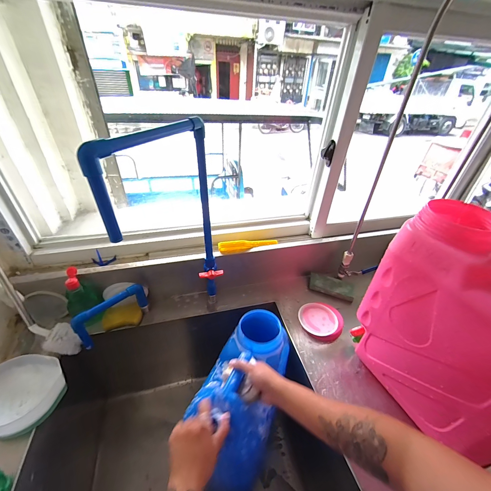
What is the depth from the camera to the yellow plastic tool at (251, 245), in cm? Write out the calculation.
Edge pixels: (218, 249), (278, 242)
Real span across the line of sight ≈ 19.1 cm
Span in the image = √((278 − 218)² + (249 − 242)²) = 60 px
Focal length ≈ 240 px
Depth = focal length × real span / span in the image = 240 × 19.1 / 60 = 76.4 cm
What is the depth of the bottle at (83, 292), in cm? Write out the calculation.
Edge pixels: (68, 267), (91, 325)
Real span across the line of sight ≈ 17.3 cm
Span in the image = √((91 − 68)² + (325 − 267)²) = 62 px
Depth = focal length × real span / span in the image = 240 × 17.3 / 62 = 67.0 cm
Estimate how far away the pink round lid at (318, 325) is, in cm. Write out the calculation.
Edge pixels: (299, 321), (343, 321)
Real span across the line of sight ≈ 13.2 cm
Span in the image = 343 − 299 = 44 px
Depth = focal length × real span / span in the image = 240 × 13.2 / 44 = 72.0 cm
